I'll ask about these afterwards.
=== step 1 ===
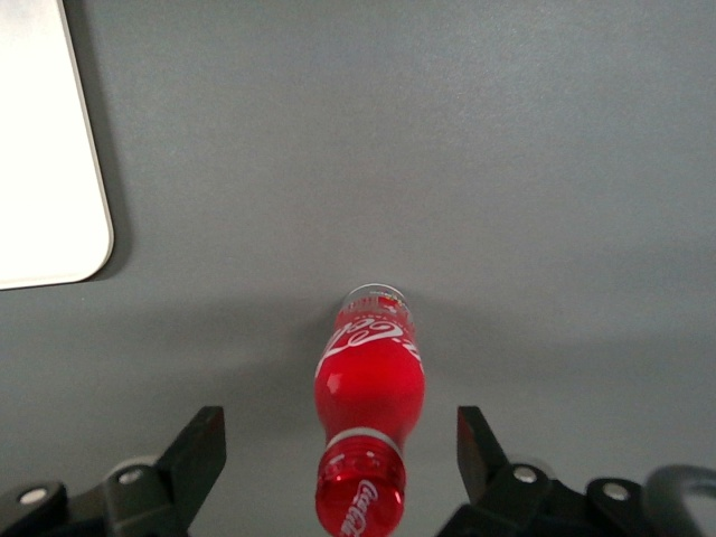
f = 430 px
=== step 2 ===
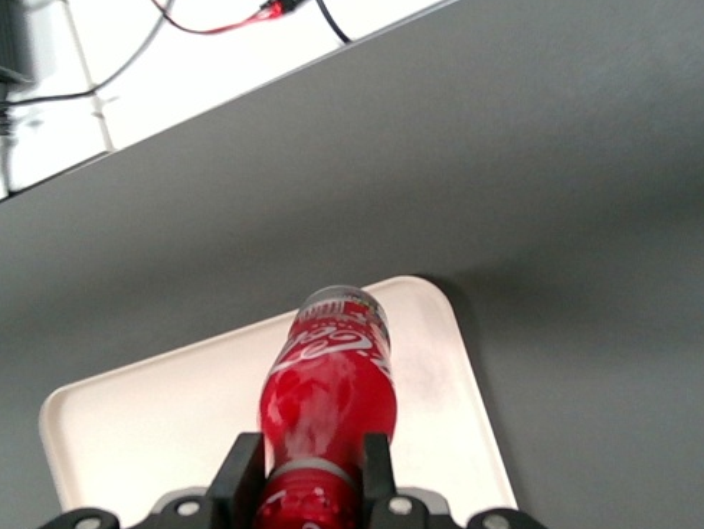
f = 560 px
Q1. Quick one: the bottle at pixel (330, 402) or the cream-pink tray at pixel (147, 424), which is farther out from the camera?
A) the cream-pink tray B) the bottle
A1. A) the cream-pink tray

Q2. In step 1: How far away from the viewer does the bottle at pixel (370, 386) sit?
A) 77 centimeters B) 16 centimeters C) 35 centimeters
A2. B) 16 centimeters

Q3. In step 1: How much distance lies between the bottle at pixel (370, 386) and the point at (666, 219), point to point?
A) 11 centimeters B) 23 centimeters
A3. B) 23 centimeters

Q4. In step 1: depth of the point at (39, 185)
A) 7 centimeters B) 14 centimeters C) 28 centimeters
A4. C) 28 centimeters

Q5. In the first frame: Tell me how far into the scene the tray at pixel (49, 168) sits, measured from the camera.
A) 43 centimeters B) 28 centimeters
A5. B) 28 centimeters

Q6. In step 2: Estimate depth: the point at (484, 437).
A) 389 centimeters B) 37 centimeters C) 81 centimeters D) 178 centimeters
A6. B) 37 centimeters

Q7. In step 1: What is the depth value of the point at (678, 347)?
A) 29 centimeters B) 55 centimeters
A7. A) 29 centimeters

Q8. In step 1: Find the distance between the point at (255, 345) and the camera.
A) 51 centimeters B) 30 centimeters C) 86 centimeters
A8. B) 30 centimeters

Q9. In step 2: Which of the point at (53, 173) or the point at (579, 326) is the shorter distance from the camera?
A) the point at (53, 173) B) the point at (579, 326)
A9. B) the point at (579, 326)

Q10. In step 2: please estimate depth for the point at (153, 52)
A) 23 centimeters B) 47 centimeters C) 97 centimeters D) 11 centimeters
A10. B) 47 centimeters

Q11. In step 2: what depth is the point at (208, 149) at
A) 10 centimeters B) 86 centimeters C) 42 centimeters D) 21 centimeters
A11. C) 42 centimeters

